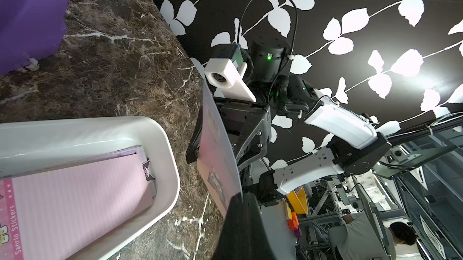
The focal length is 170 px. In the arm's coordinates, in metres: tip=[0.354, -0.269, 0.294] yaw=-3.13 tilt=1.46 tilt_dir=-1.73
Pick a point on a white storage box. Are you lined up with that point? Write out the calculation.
White storage box: pixel (38, 145)
Where the gripper would land, going straight down: below the picture
Gap right in the picture ≈ -0.088 m
Gap up in the picture ≈ 0.103 m
Picture right, in the arm's axes = (cos(yaw), sin(yaw)) = (cos(-3.13), sin(-3.13)) = (-1.000, -0.012)
Picture up, in the arm's axes = (-sin(yaw), cos(yaw)) = (0.012, -1.000)
Move = gap right × picture right + gap up × picture up = -0.088 × (-1.000, -0.012) + 0.103 × (0.012, -1.000) = (0.089, -0.102) m
Target = tip + move = (0.354, -0.269) + (0.089, -0.102) = (0.443, -0.371) m
Distance to move = √(0.089² + (-0.102)²) = 0.135 m
Lined up (within 0.02 m)? 0.135 ≥ 0.02, so no
